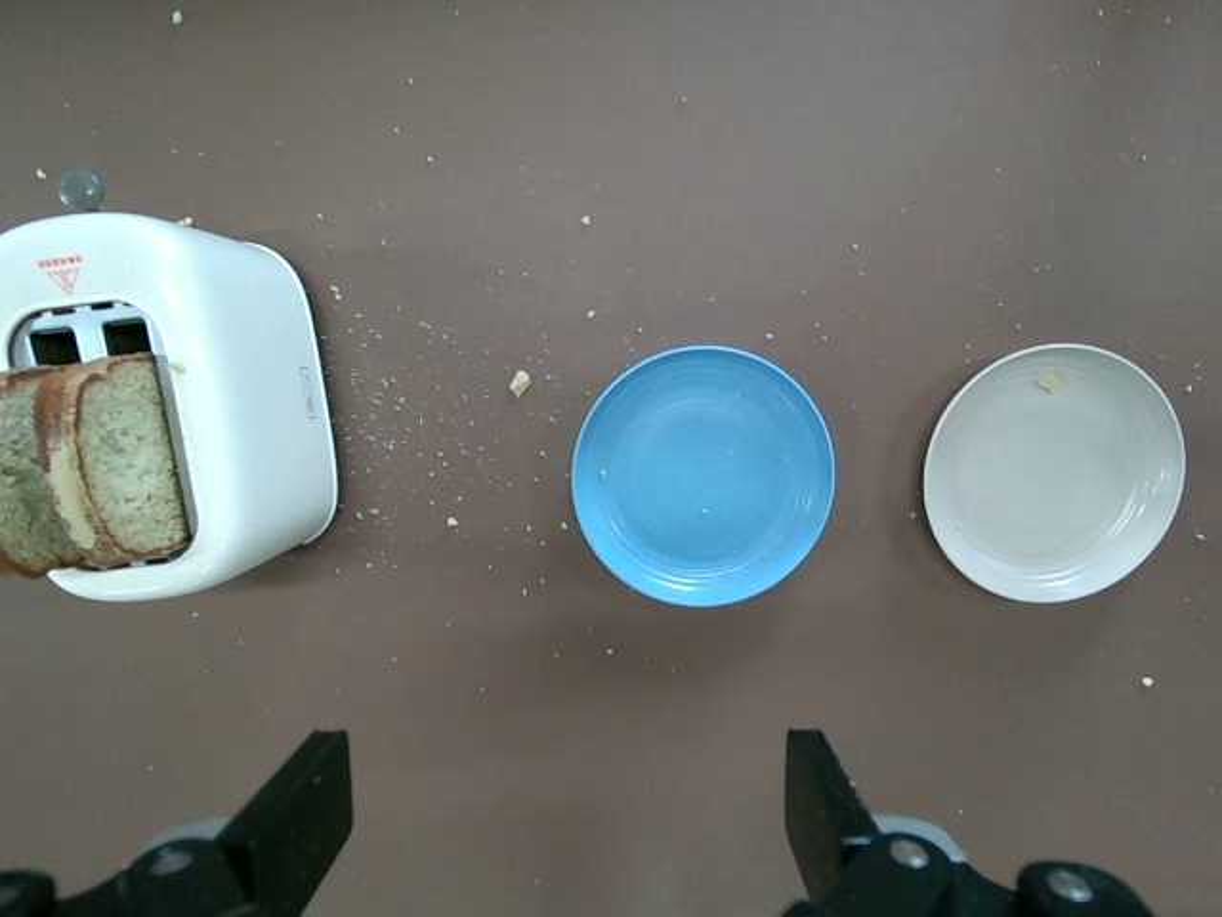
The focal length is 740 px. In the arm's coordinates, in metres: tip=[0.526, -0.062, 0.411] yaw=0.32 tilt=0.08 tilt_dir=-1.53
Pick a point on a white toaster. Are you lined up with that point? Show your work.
White toaster: at (100, 285)
Where the gripper would land: (615, 461)
Gap right in the picture ≈ -0.279 m
Gap up in the picture ≈ 0.127 m
Picture right, in the arm's axes = (cos(yaw), sin(yaw)) = (cos(0.32), sin(0.32)) = (0.949, 0.315)
Picture up, in the arm's axes = (-sin(yaw), cos(yaw)) = (-0.315, 0.949)
Move = gap right * picture right + gap up * picture up = -0.279 * (0.949, 0.315) + 0.127 * (-0.315, 0.949) = (-0.305, 0.033) m
Goal = tip + move = (0.526, -0.062) + (-0.305, 0.033) = (0.221, -0.029) m
Length of the move = sqrt((-0.305)^2 + 0.033^2) = 0.307 m
Lined up (within 0.02 m)? 0.307 >= 0.02, so no
